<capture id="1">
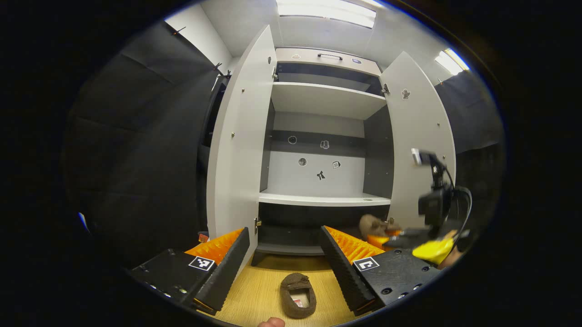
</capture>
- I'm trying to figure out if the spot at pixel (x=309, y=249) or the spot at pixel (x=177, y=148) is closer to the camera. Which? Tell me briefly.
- Closer: the spot at pixel (x=309, y=249)
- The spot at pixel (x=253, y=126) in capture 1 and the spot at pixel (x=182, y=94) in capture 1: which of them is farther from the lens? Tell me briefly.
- I think the spot at pixel (x=182, y=94) in capture 1.
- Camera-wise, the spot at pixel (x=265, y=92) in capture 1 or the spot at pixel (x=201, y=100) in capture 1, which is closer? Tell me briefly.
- That would be the spot at pixel (x=265, y=92) in capture 1.
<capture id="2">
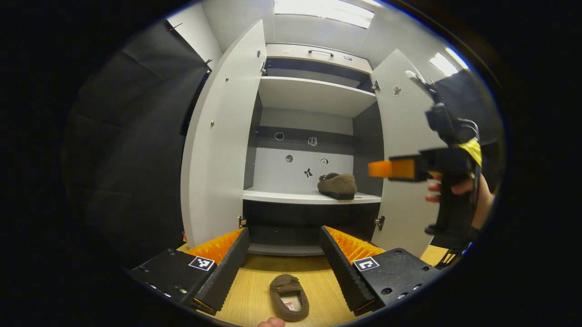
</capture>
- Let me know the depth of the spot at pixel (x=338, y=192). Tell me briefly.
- Roughly 41.5 centimeters.
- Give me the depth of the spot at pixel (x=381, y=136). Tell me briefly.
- It's 45.7 centimeters away.
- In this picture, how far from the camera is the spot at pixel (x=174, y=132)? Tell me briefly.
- It's roughly 68.2 centimeters from the lens.
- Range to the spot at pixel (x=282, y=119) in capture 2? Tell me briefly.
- Approximately 68.5 centimeters.
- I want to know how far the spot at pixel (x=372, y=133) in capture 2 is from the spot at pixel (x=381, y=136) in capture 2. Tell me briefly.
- Straight line: 7.1 centimeters.
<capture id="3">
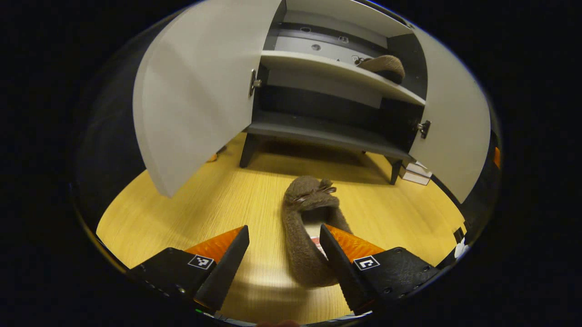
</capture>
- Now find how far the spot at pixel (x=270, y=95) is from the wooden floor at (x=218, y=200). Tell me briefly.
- approx 46.8 centimeters
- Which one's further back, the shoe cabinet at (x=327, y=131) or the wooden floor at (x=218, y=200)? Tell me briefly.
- The shoe cabinet, I'd say.
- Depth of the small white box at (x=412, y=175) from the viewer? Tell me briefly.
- It's 41.7 centimeters away.
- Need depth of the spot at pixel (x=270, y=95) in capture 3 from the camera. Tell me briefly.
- The camera is 50.6 centimeters from the spot at pixel (x=270, y=95) in capture 3.
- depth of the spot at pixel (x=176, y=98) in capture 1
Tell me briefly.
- It's 57.9 centimeters away.
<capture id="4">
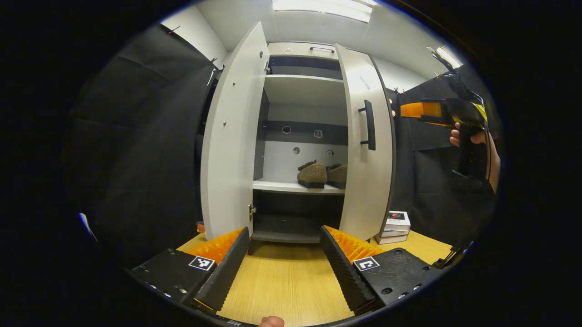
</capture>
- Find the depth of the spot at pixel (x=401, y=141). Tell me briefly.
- The spot at pixel (x=401, y=141) sits about 88.5 centimeters away.
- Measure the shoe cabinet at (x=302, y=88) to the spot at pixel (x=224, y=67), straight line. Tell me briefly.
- Somewhere around 43.3 centimeters.
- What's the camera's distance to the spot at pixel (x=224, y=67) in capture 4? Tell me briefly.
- Looks like 19.3 centimeters.
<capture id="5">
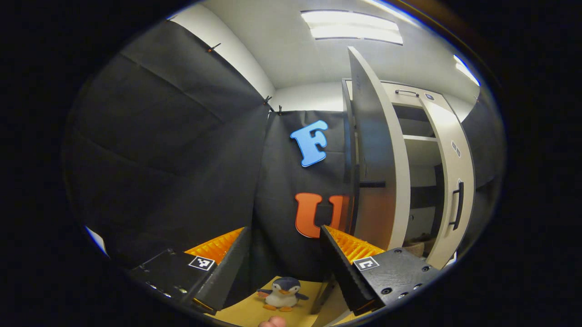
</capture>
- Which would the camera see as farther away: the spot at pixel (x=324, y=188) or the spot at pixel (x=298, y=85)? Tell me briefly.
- It's the spot at pixel (x=298, y=85).
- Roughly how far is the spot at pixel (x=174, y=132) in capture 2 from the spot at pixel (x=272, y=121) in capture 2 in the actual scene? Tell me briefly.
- Roughly 63.8 centimeters.
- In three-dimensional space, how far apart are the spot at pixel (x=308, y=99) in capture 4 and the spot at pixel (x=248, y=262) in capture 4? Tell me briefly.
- It comes to 85.2 centimeters.
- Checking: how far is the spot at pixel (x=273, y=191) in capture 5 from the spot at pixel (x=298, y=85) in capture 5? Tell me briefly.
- My estimate is 197.7 centimeters.
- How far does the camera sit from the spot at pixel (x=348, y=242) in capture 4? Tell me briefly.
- Close to 10.4 centimeters.
